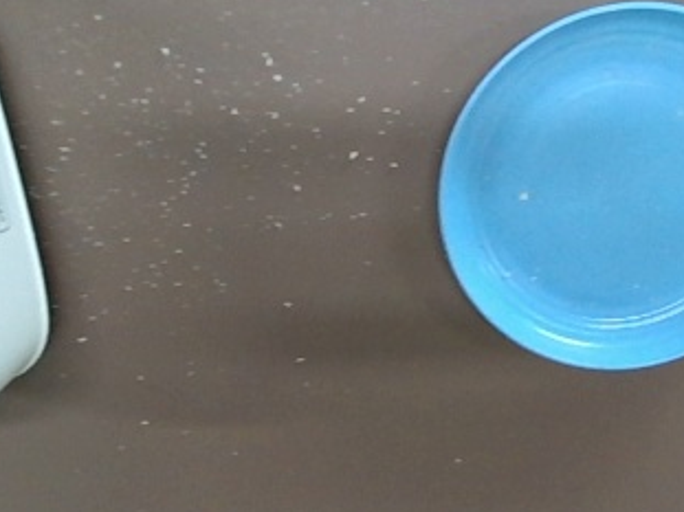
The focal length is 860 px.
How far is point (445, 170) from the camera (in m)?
0.449
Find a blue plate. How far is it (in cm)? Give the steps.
Position in the image: (625, 190)
Edges: (627, 5), (627, 368)
Size in the image = 368 - 5 = 363 px
Actual size: about 19.7 cm
Depth = focal length * actual size / size in the image = 860 * 19.7 / 363 = 46.7 cm
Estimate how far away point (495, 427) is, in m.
0.536
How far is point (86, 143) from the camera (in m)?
0.466
